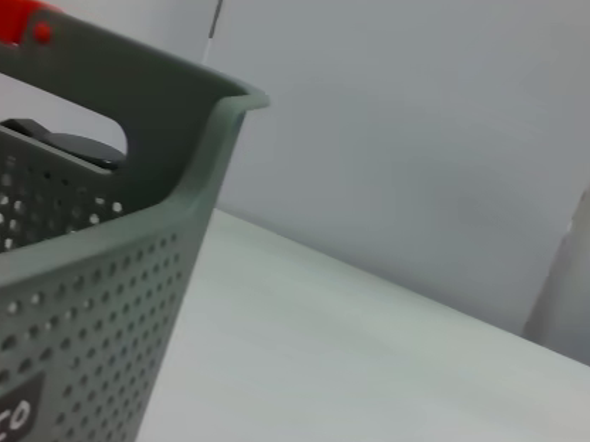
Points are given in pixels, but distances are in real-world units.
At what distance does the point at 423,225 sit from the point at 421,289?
65mm

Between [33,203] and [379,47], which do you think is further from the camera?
[379,47]

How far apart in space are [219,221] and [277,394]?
1.095ft

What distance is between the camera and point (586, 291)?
0.82 m

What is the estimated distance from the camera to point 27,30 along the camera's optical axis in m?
0.40

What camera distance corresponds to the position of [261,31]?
2.786ft

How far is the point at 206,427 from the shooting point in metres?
0.47

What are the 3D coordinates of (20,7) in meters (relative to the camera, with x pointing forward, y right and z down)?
(0.402, -0.126, -0.098)

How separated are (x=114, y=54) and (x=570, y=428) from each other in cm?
43.4

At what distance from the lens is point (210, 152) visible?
0.980 feet

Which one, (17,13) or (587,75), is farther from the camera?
(587,75)

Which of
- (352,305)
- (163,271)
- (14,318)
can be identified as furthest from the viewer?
(352,305)

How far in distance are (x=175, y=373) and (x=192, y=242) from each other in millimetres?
200

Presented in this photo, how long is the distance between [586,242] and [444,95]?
7.48 inches

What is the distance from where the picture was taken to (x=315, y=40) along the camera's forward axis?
839 millimetres

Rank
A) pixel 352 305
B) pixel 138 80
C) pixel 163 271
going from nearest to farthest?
pixel 163 271
pixel 138 80
pixel 352 305

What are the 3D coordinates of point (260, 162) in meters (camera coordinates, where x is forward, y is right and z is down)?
(0.874, -0.035, -0.060)

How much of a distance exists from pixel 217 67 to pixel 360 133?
159 mm

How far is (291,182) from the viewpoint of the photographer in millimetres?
869

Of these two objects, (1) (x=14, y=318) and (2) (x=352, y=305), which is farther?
(2) (x=352, y=305)

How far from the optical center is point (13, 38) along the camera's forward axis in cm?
40.4

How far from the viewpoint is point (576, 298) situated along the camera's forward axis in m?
0.83

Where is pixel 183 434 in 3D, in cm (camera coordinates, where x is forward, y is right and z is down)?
(45.6, -5.9, 11.4)
